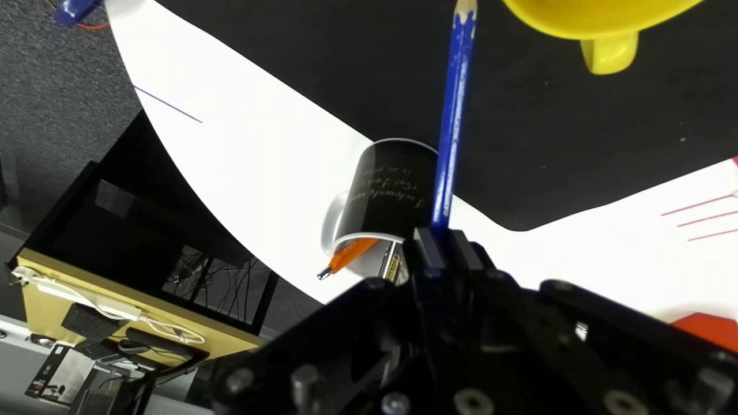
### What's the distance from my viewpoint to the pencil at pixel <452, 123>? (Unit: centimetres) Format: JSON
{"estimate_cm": 14.7}

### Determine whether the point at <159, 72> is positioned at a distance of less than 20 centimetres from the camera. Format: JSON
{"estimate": false}

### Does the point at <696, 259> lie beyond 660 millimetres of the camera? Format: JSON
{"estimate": false}

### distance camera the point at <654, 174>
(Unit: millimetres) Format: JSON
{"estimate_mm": 319}

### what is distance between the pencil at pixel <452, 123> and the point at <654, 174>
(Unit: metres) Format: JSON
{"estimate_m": 0.265}

